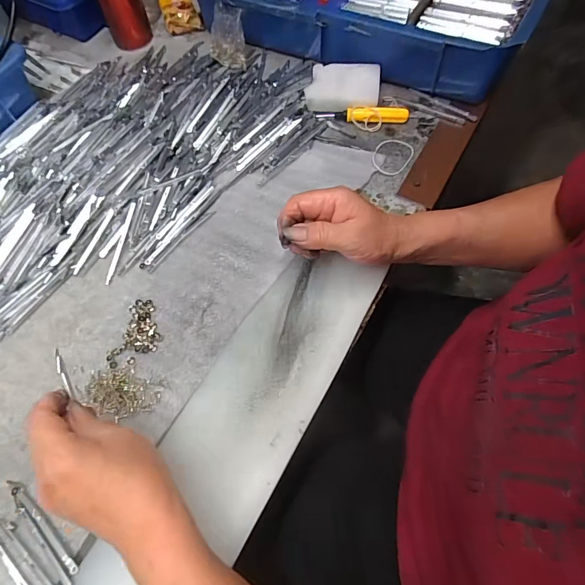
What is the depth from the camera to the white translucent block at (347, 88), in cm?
49.2
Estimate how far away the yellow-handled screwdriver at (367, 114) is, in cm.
47.4
